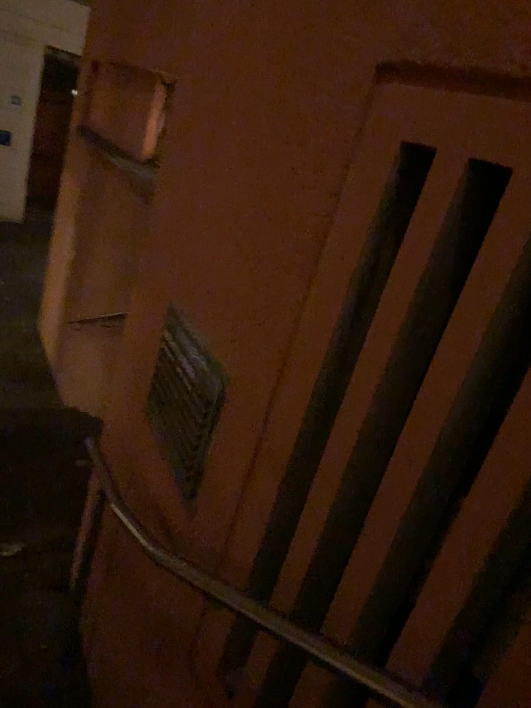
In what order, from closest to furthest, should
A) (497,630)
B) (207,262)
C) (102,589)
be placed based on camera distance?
(497,630) → (207,262) → (102,589)

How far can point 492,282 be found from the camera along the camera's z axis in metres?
0.76

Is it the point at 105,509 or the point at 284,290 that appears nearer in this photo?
the point at 284,290

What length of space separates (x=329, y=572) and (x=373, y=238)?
614 millimetres

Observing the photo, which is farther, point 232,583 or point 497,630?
point 232,583

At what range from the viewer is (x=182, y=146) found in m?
1.85

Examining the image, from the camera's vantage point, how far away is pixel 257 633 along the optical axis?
1.24 meters

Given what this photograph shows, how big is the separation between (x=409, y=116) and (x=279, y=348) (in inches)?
18.6

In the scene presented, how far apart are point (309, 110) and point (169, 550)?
1.12 meters

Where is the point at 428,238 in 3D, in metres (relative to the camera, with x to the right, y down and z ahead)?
(0.24, -0.16, 0.86)

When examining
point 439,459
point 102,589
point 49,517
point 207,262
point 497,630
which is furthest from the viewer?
point 49,517

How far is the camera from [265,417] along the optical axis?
117cm

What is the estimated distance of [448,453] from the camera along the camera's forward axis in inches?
33.8

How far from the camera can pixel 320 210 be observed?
3.48ft

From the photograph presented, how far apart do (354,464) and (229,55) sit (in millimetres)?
1116

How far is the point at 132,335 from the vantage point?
2057 mm

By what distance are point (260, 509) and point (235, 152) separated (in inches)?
33.2

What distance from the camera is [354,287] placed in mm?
1005

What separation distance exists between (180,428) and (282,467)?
1.69 ft

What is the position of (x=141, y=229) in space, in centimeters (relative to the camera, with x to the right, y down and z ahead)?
(-91, -86, 432)

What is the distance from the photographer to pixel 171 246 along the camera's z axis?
72.0 inches

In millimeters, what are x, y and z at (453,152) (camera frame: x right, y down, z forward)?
(265, -272, 822)
